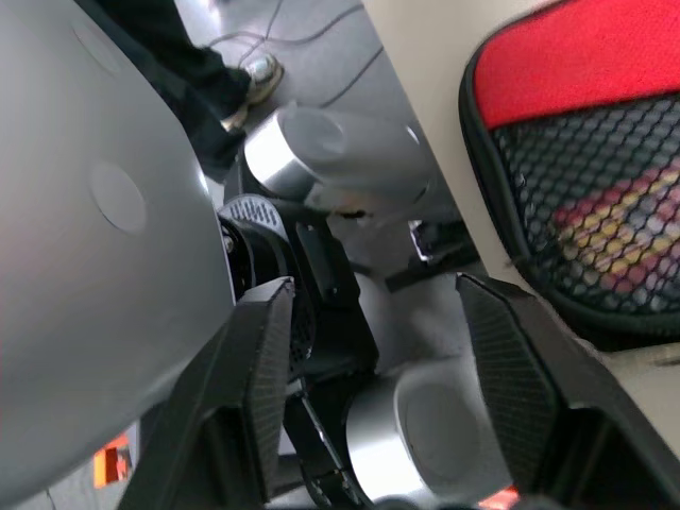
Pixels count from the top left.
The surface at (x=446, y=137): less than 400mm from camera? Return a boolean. True
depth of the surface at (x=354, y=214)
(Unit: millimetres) 430mm
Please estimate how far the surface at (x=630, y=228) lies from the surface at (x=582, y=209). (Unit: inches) 0.6in
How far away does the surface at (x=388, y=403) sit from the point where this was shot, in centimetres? 27.4cm
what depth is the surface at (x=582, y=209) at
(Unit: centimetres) 13.5cm
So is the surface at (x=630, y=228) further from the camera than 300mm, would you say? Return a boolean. False
